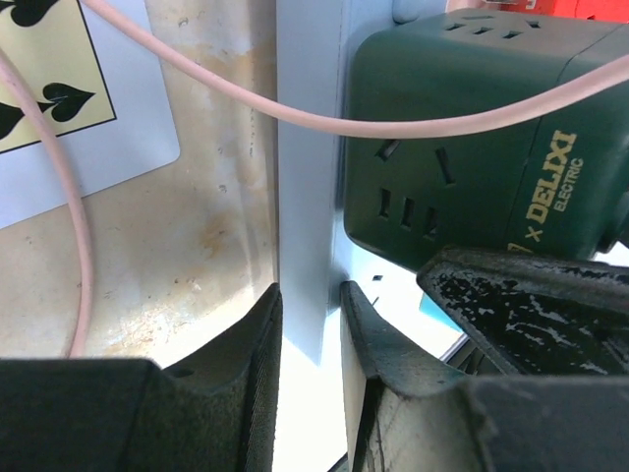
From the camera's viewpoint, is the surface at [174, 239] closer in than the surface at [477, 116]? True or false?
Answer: False.
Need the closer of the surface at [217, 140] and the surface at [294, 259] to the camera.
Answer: The surface at [217, 140].
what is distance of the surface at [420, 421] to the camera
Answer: Approximately 0.048 m.
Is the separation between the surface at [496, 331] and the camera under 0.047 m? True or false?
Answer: False.
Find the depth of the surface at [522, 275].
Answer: Approximately 0.079 m.
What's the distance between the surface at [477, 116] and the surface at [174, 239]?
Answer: Approximately 0.090 m.
